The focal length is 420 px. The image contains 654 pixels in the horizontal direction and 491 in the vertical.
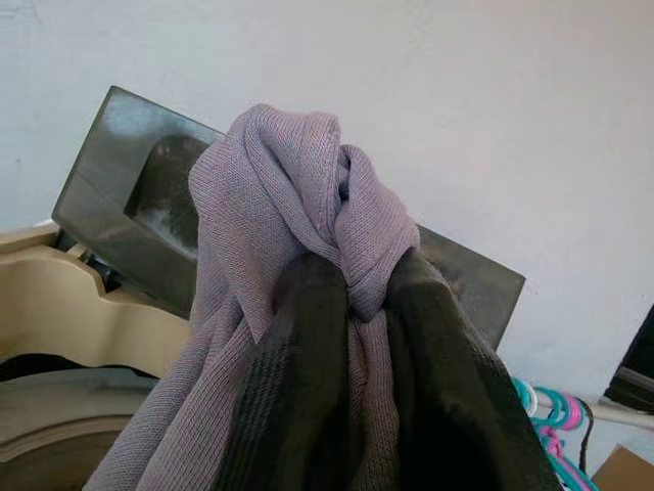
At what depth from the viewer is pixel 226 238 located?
0.307ft

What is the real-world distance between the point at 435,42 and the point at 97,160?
0.411 m

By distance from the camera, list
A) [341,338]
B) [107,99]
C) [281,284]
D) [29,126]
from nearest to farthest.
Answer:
[341,338], [281,284], [107,99], [29,126]

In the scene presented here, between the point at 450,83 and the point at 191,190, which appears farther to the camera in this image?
the point at 450,83

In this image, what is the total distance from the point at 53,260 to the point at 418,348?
1.258 feet

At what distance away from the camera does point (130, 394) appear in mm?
382

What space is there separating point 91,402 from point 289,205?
0.367m

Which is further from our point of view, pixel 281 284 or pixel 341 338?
pixel 281 284

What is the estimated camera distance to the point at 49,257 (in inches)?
13.94

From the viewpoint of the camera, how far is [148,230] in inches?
15.12

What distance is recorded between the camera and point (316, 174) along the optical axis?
0.289 feet

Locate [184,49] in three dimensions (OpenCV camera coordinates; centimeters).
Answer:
(-17.1, -22.7, 49.4)

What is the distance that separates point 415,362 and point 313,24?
51.4 cm

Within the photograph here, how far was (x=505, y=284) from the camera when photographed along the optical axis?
412 millimetres

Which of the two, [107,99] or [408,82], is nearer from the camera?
[107,99]

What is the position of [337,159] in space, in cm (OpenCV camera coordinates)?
(0.2, -1.8, 9.1)

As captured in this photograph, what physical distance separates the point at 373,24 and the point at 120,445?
527mm

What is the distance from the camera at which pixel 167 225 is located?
38.5 centimetres

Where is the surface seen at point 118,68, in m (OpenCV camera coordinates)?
(-0.254, -0.209, 0.501)

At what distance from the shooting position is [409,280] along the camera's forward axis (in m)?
0.076

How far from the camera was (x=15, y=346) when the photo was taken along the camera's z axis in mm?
359

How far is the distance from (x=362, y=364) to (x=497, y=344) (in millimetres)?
396

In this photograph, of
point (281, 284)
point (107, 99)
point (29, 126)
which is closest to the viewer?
point (281, 284)
